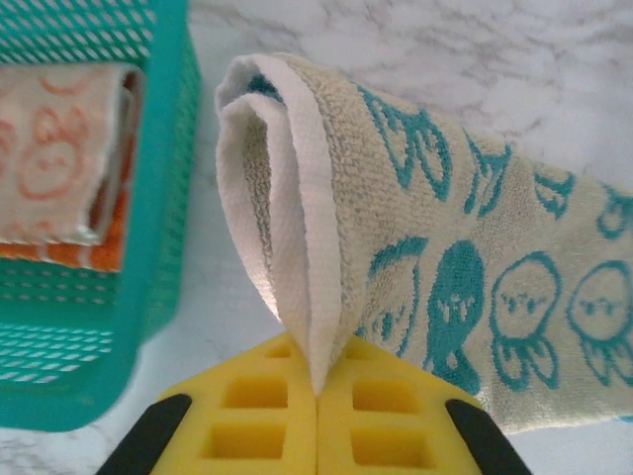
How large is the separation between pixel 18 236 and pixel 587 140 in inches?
14.50

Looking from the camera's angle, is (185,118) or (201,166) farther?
(201,166)

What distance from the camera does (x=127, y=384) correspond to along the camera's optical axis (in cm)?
15.5

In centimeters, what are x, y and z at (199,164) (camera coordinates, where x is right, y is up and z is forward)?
(-8.5, 5.2, 28.4)

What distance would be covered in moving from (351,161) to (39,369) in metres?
0.200

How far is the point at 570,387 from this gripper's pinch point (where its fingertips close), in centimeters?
15.7

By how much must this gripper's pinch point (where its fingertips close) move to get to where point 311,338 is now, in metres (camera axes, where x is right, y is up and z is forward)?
(-0.002, 0.011, -0.024)

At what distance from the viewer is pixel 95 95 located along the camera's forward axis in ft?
0.815

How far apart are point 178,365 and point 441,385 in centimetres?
23.2

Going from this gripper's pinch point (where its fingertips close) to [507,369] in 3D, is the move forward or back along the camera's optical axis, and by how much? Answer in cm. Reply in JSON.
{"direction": "forward", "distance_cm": 7.4}

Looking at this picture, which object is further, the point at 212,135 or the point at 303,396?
the point at 212,135

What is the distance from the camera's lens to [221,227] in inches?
10.74

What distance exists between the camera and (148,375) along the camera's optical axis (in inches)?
10.34

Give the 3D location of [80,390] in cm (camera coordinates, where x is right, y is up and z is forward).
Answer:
(-9.6, -6.3, 15.7)

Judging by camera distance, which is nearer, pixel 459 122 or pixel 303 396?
pixel 303 396

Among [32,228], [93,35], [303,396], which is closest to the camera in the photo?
[303,396]

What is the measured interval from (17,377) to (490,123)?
305 millimetres

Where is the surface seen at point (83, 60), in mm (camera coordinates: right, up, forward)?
(-178, 134, 295)

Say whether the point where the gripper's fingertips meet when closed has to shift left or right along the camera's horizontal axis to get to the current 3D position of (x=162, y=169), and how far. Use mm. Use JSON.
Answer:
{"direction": "left", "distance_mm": 68}

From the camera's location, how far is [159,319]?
23.3 centimetres

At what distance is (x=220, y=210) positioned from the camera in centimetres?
27.4

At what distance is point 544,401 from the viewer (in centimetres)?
17.7

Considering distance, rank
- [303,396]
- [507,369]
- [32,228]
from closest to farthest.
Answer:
[303,396] < [507,369] < [32,228]

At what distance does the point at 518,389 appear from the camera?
0.171 metres

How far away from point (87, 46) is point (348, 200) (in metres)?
0.298

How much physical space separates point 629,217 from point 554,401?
11.0cm

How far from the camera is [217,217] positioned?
0.274 meters
